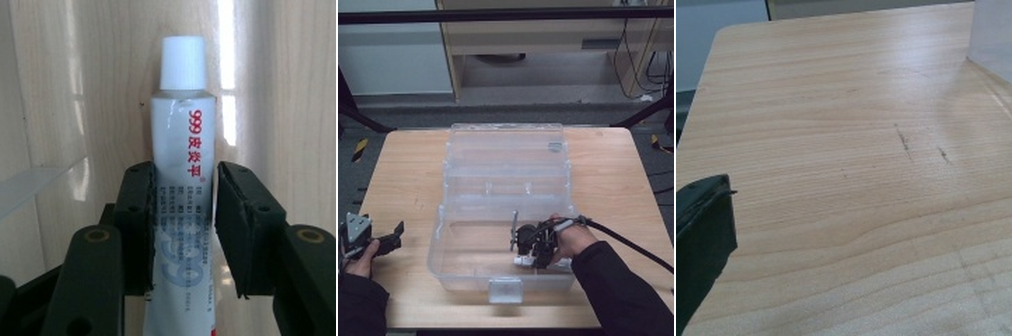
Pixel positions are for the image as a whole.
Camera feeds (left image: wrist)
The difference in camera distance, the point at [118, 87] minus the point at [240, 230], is 3.4 centimetres.
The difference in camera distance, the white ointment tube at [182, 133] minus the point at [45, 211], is -3.6 centimetres.
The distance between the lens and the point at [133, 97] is 11.5 centimetres.
